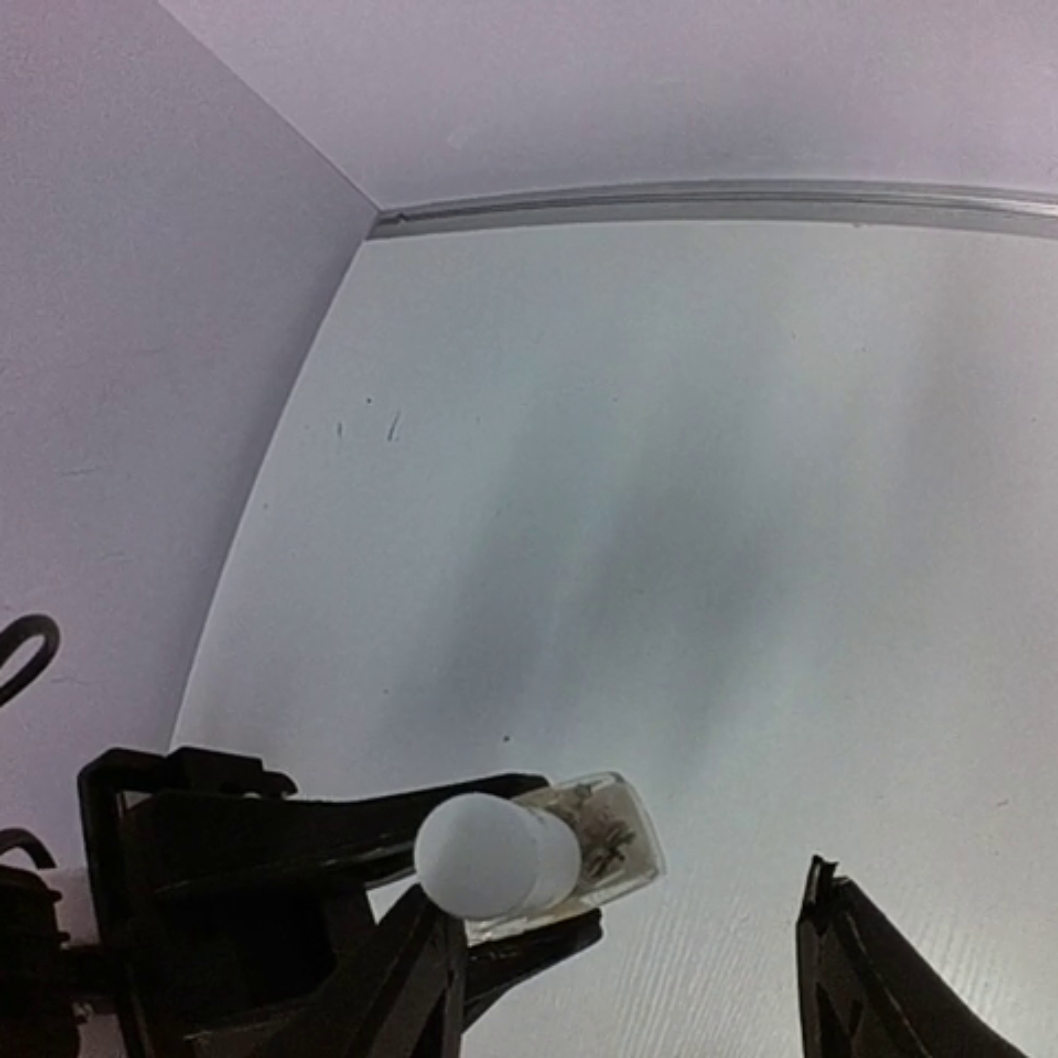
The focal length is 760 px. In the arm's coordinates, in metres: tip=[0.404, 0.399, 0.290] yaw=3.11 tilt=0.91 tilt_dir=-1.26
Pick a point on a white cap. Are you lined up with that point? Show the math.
White cap: pixel (497, 858)
Going straight down, the gripper lands at: (873, 835)
Error right in the picture ~ -0.014 m
Error up in the picture ~ 0.008 m (measured parallel to the ground, though from here the point appears below the landing spot)
Picture right, in the arm's axes = (cos(yaw), sin(yaw)) = (cos(3.11), sin(3.11)) = (-1.000, 0.032)
Picture up, in the arm's axes = (-sin(yaw), cos(yaw)) = (-0.032, -1.000)
Move = error right * picture right + error up * picture up = -0.014 * (-1.000, 0.032) + 0.008 * (-0.032, -1.000) = (0.014, -0.008) m
Target = tip + move = (0.404, 0.399) + (0.014, -0.008) = (0.418, 0.391) m
Length of the move = sqrt(0.014**2 + (-0.008)**2) = 0.016 m
Lined up (within 0.02 m)? 0.016 < 0.02, so yes
